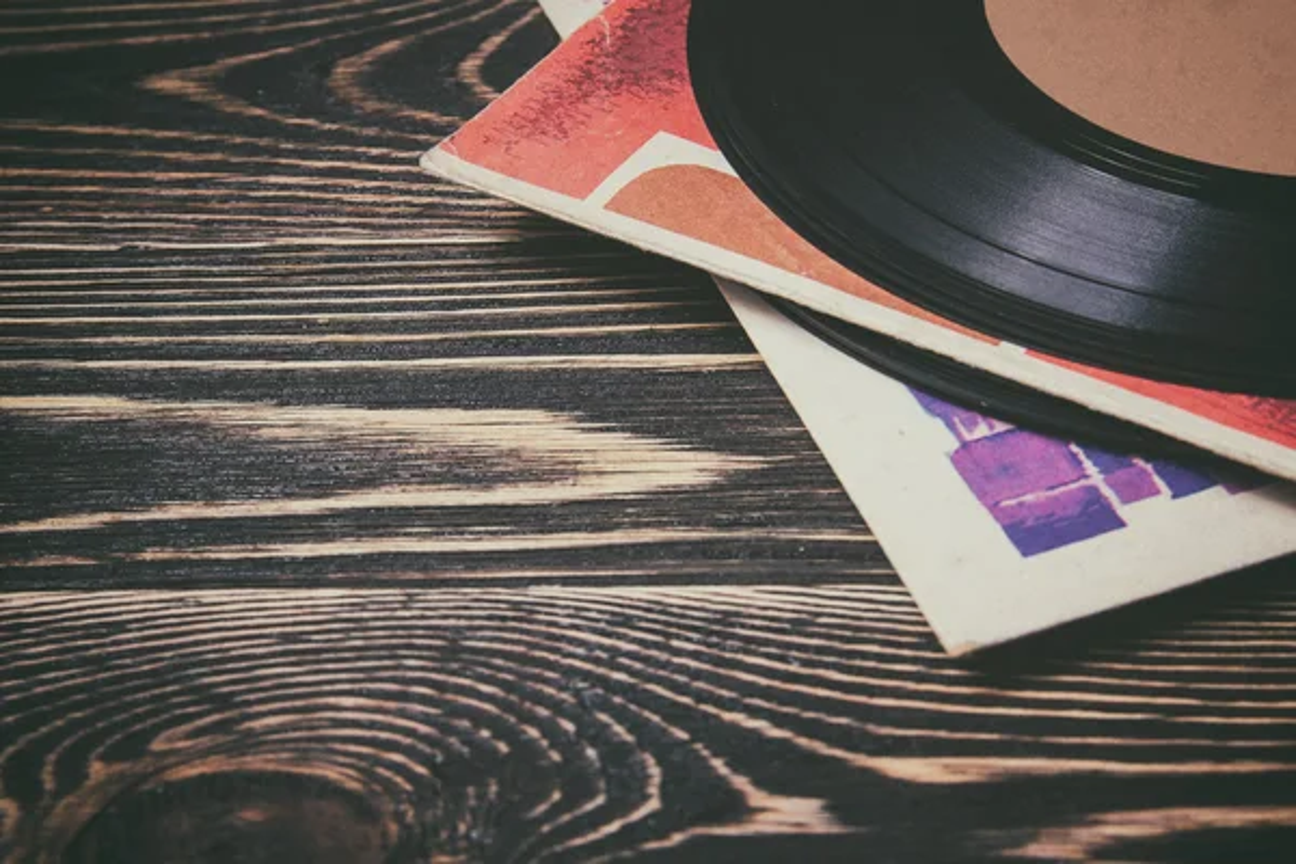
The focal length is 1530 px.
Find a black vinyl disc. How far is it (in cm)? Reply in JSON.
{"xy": [988, 392], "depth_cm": 21.4}
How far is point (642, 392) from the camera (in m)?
0.227
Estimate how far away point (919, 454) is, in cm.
21.2
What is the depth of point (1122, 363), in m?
0.209
